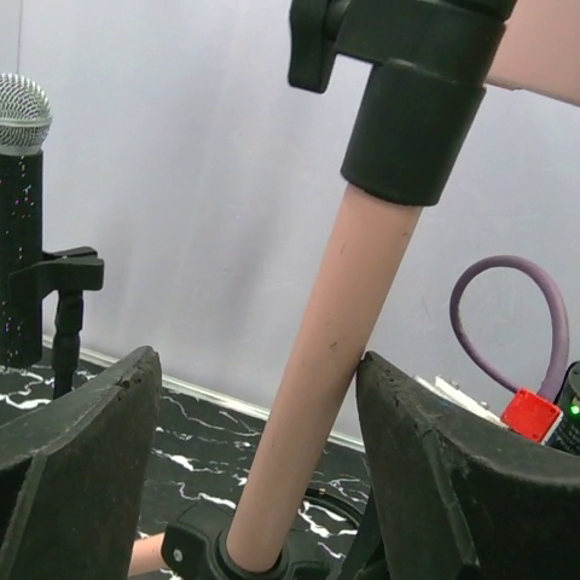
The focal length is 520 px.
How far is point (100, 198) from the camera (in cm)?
64.9
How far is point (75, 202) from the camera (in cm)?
65.7
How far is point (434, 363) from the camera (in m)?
0.662
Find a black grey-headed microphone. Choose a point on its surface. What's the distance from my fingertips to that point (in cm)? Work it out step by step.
Where the fingertips would meet: at (256, 357), depth: about 14.9 cm
Black grey-headed microphone: at (12, 117), depth: about 34.9 cm
Ahead = object depth - fingertip depth = 34.9 - 14.9 = 20.0 cm
Right of the fingertips: about -16.7 cm
Down from the fingertips: about -13.7 cm
Straight-line distance = sqrt(ahead^2 + right^2 + down^2) = sqrt(20.0^2 + (-16.7)^2 + (-13.7)^2) = 29.4 cm
